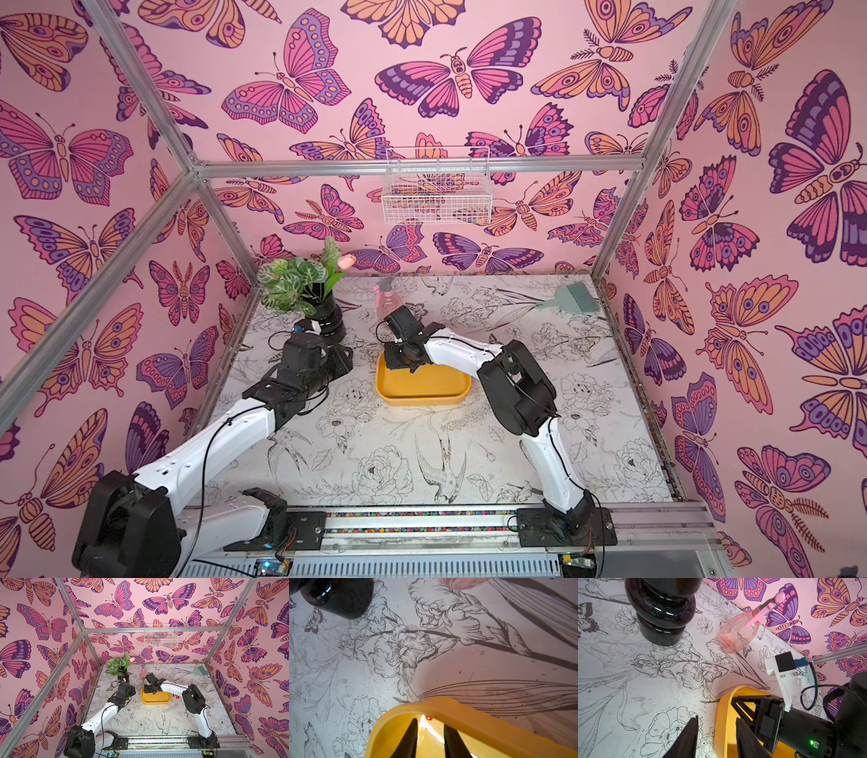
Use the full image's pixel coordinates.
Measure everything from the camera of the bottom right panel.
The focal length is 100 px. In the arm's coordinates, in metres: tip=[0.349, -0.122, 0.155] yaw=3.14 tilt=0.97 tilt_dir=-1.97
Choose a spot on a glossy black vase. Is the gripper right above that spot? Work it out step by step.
Glossy black vase: at (662, 613)
Going straight down, the gripper lands at: (683, 717)
Error right in the image ≈ -0.069 m
Error up in the image ≈ 0.136 m
Image right, in the arm's axes = (cos(yaw), sin(yaw)) = (cos(3.14), sin(3.14)) = (-1.000, 0.002)
Image up, in the arm's axes = (-sin(yaw), cos(yaw)) = (-0.002, -1.000)
Move = error right * image right + error up * image up = -0.069 * (-1.000, 0.002) + 0.136 * (-0.002, -1.000) = (0.069, -0.136) m
New position = tip + move = (0.349, -0.122) + (0.069, -0.136) = (0.418, -0.258) m
Distance to move = sqrt(0.069^2 + (-0.136)^2) = 0.153 m
Lined up (within 0.02 m)? 0.153 >= 0.02, so no
